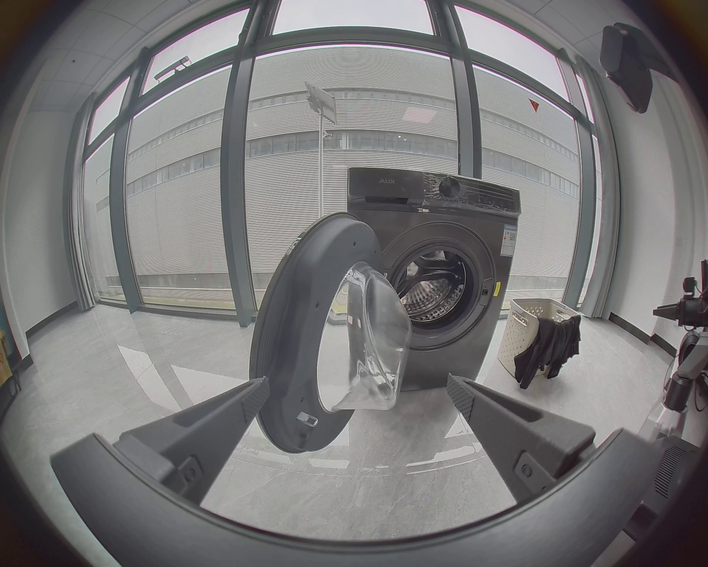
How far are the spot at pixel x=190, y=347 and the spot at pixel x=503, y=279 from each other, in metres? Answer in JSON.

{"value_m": 1.652}

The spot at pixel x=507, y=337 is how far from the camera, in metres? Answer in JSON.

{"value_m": 0.816}

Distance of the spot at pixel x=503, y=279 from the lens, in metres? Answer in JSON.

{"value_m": 0.580}

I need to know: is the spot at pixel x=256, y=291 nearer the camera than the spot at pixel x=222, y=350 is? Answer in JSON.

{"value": false}

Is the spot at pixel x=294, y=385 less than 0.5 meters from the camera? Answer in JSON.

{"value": true}

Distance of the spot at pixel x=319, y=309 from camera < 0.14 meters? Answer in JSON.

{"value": false}

